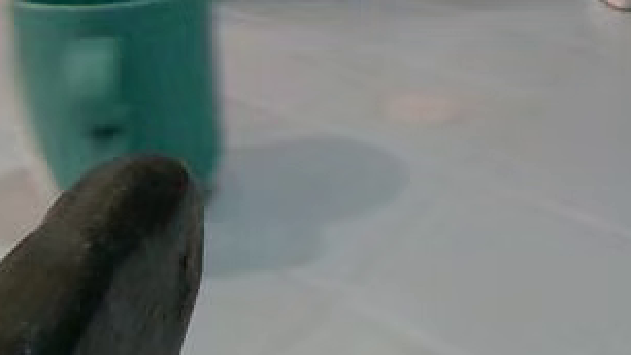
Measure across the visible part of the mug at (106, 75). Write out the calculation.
Physical span ≈ 7.6 cm
Opposite edges: (15, 75), (217, 75)
Span in pixels = 217 - 15 = 202 px
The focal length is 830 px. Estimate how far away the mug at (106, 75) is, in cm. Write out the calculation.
Depth = focal length * physical span / span in pixels = 830 * 7.6 / 202 = 31.2 cm
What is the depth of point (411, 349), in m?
0.28
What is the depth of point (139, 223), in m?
0.08
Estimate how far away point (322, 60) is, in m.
0.53
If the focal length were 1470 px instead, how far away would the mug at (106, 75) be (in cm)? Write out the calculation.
Depth = focal length * physical span / span in pixels = 1470 * 7.6 / 202 = 55.3 cm
